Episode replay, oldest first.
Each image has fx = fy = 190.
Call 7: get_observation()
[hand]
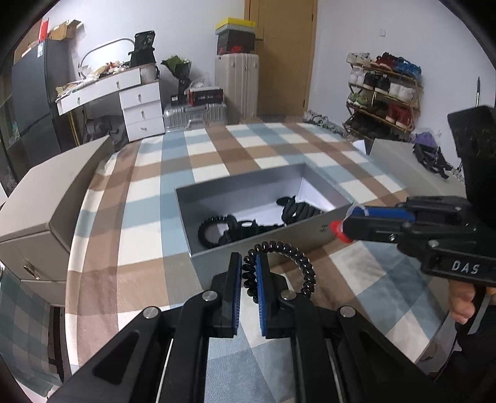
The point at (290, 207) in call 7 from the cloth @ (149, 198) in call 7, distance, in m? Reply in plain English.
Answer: approx 0.226 m
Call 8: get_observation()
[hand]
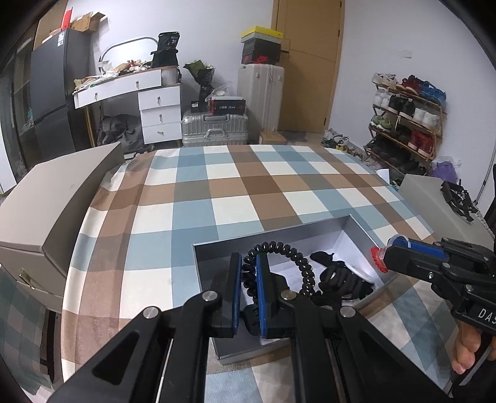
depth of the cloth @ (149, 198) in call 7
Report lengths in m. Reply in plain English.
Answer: That's 0.286 m.
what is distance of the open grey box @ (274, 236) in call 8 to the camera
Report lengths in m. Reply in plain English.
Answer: Looks like 0.184 m.
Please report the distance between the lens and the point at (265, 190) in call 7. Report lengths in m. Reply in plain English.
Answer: Somewhere near 0.259 m.
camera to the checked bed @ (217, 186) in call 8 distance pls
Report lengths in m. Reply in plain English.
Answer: The depth is 0.344 m.
